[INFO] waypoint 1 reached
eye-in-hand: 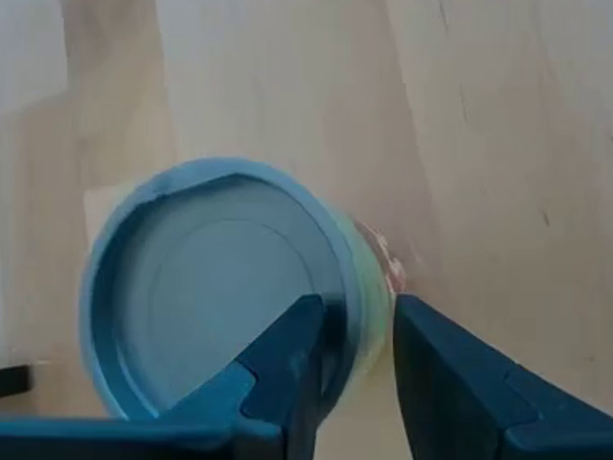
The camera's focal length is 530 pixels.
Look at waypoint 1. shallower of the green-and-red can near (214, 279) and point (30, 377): The green-and-red can near (214, 279).
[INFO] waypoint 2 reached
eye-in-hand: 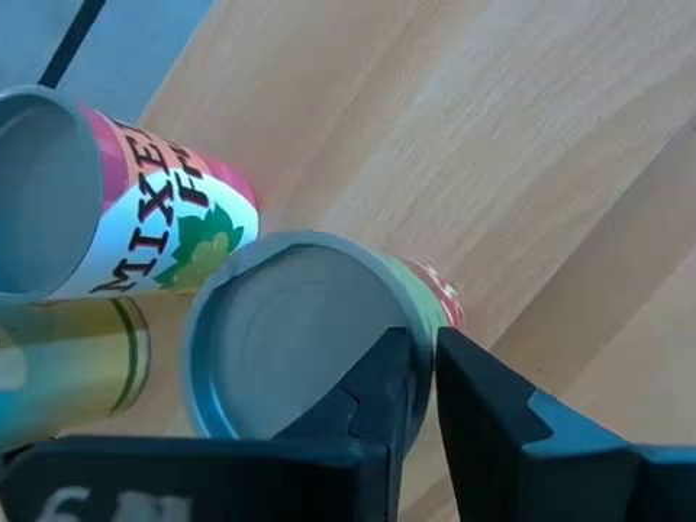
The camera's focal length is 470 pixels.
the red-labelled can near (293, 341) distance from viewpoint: 12 cm.
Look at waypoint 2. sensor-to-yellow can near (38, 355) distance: 18 cm.
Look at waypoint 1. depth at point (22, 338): 23 cm.
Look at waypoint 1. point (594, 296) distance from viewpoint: 16 cm.
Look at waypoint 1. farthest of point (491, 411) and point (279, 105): Point (279, 105).
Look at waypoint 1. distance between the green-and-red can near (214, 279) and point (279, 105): 10 cm.
